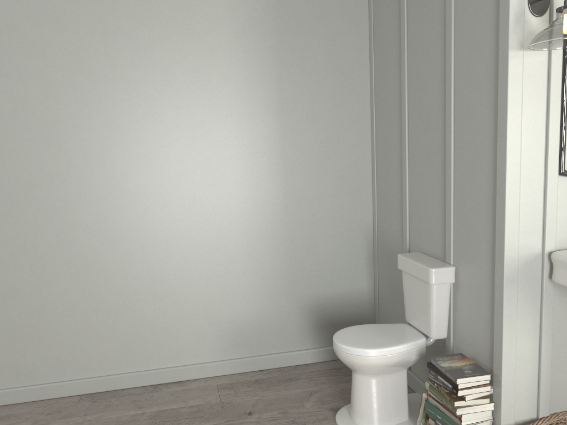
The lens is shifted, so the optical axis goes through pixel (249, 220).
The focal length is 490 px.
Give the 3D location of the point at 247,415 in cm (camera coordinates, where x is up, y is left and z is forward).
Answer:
(-100, 1, 250)

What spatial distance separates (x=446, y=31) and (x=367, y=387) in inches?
63.8

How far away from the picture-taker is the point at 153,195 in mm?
2740

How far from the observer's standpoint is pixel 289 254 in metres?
2.93

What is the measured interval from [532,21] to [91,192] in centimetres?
217

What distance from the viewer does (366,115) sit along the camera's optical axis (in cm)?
289

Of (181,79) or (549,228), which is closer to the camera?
(549,228)

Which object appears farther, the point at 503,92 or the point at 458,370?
the point at 458,370

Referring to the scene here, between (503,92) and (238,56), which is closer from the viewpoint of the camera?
(503,92)

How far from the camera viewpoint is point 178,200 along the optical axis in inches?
109

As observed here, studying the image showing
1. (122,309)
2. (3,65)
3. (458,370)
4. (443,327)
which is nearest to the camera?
(458,370)

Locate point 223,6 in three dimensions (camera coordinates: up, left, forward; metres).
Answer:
(1.16, 0.14, 2.66)

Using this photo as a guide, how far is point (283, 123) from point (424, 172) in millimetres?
852

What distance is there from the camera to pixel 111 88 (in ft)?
8.61

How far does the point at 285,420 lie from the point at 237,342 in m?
0.63

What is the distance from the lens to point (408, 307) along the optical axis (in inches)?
95.2

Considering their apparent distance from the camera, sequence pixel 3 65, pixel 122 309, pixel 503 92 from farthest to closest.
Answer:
1. pixel 122 309
2. pixel 3 65
3. pixel 503 92

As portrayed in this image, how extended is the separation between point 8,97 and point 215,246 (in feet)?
4.44

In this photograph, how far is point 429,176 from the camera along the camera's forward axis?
7.62 feet

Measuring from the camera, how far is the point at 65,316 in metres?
2.75

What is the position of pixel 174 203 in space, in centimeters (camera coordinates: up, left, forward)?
(10, 42, 277)

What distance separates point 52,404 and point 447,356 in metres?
2.09

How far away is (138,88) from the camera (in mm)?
2648
